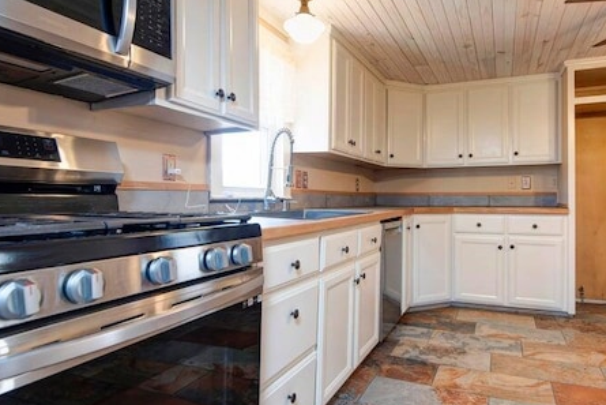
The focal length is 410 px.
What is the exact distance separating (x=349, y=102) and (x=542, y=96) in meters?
1.90

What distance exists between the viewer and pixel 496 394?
6.62 ft

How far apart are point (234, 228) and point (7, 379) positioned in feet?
1.95

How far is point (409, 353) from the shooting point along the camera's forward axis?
2583 millimetres

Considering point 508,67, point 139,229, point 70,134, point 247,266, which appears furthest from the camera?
point 508,67

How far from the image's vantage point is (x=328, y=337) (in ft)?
6.03

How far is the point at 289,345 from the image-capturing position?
154 cm

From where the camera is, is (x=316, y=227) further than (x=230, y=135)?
No

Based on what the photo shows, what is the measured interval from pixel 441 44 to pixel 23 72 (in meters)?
2.61

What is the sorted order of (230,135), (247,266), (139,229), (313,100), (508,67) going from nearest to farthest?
(139,229) → (247,266) → (230,135) → (313,100) → (508,67)

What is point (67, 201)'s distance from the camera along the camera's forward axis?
4.70 feet

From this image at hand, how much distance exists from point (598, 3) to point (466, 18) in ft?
2.48

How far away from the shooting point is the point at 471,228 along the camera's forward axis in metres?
3.49

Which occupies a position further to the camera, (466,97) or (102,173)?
(466,97)

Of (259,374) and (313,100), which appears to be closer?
(259,374)

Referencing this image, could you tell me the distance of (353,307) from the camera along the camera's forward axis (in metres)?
2.10

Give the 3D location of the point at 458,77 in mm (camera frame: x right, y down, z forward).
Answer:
(1472, -1187, 3727)

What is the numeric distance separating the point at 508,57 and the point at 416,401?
8.84 ft

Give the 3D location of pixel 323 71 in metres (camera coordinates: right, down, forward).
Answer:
(0.15, -0.90, 2.81)

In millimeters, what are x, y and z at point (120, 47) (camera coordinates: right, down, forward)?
(-523, -454, 1271)

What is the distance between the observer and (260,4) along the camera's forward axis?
2.49 meters

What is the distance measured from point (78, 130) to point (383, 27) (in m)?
2.01

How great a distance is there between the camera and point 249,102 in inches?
73.7
